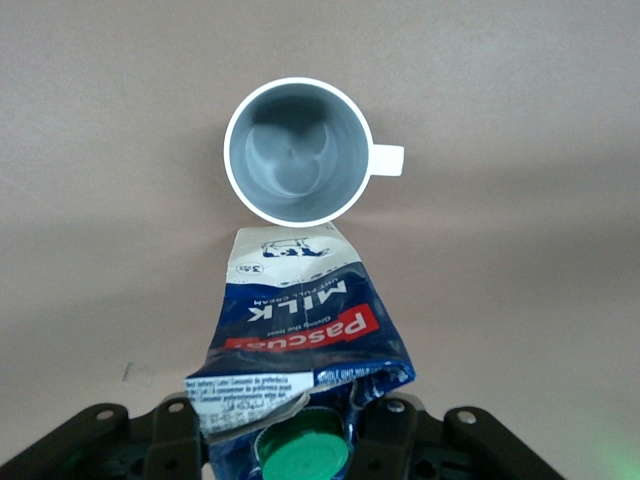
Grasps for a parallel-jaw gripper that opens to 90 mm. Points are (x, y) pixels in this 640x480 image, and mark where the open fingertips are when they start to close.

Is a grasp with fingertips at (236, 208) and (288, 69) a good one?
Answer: Yes

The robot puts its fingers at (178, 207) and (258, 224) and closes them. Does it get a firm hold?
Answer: No

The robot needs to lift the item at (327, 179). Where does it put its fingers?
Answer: [[257, 218], [293, 73]]

